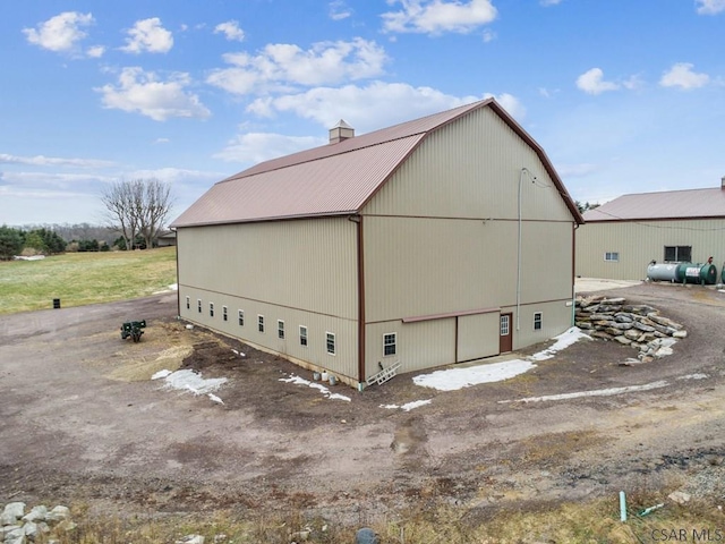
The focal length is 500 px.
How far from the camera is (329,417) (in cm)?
1430

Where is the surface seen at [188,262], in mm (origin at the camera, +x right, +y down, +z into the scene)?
(-10553, -584, 30266)

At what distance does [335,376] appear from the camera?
1755 centimetres

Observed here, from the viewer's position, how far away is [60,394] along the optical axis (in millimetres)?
17531

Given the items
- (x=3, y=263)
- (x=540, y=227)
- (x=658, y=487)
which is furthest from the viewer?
(x=3, y=263)

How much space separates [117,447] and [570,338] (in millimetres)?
18247

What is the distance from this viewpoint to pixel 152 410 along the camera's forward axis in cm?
1562

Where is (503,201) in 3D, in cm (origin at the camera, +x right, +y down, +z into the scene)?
(572, -287, 2023)

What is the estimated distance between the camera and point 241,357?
846 inches

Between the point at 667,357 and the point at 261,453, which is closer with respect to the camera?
the point at 261,453

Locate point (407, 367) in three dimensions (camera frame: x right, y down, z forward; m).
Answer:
(1.58, 3.39, 17.64)

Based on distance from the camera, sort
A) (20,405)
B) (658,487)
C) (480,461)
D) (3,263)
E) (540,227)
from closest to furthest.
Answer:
(658,487)
(480,461)
(20,405)
(540,227)
(3,263)

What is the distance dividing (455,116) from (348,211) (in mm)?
5742

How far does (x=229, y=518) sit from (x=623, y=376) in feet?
44.5

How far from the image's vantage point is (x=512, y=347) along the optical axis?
68.2ft

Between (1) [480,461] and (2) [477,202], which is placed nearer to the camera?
(1) [480,461]

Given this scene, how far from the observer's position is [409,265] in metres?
17.6

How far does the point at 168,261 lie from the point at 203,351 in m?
43.8

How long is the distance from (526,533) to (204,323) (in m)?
23.8

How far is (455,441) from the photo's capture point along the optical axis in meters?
12.0

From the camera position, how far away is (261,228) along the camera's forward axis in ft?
72.6

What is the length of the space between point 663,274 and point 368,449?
27.0 m

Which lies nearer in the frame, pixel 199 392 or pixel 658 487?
pixel 658 487
